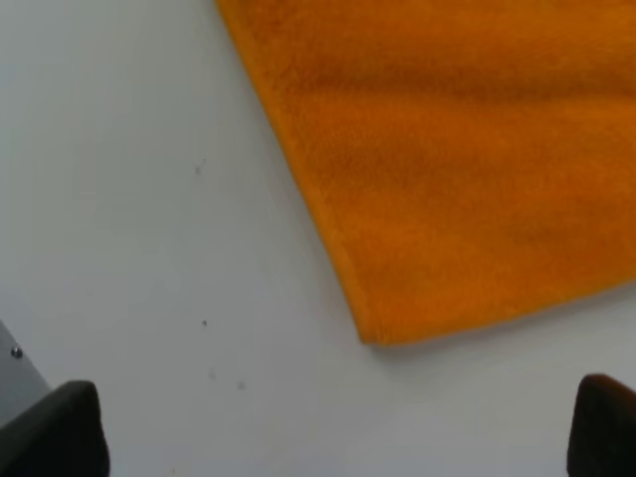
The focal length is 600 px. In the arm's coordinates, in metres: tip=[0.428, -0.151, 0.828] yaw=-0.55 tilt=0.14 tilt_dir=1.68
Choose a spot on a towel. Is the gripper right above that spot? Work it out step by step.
Towel: pixel (455, 134)
Spot straight below the gripper: (340, 260)
Gap right in the image ≈ 0.035 m
Gap up in the image ≈ 0.040 m
Image right, in the arm's axes = (cos(yaw), sin(yaw)) = (cos(-0.55), sin(-0.55)) = (0.853, -0.523)
Image up, in the arm's axes = (-sin(yaw), cos(yaw)) = (0.523, 0.853)
Move = gap right × image right + gap up × image up = 0.035 × (0.853, -0.523) + 0.040 × (0.523, 0.853) = (0.051, 0.016) m
New position = tip + move = (0.428, -0.151) + (0.051, 0.016) = (0.479, -0.135) m
Length of the move = √(0.051² + 0.016²) = 0.053 m
Lined up (within 0.02 m)? 0.053 ≥ 0.02, so no
